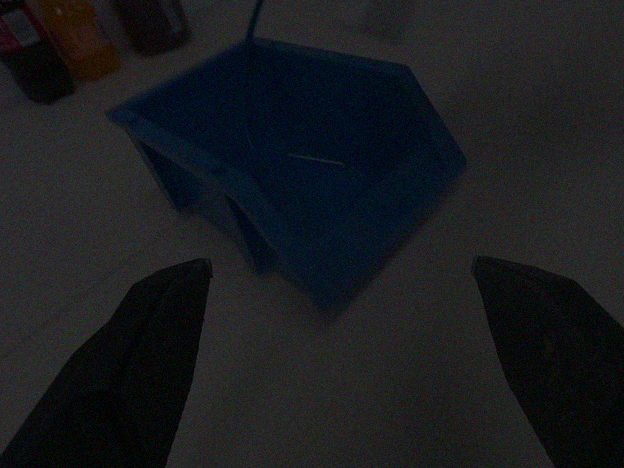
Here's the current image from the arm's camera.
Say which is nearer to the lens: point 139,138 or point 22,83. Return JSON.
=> {"value": "point 139,138"}
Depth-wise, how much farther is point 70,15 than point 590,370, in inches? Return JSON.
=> {"value_in": 16.0}
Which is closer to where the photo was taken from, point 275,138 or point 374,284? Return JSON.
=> {"value": "point 374,284"}
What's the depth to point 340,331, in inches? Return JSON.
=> {"value_in": 7.6}
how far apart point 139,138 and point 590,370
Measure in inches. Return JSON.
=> {"value_in": 8.9}
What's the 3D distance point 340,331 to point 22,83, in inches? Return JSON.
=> {"value_in": 21.0}
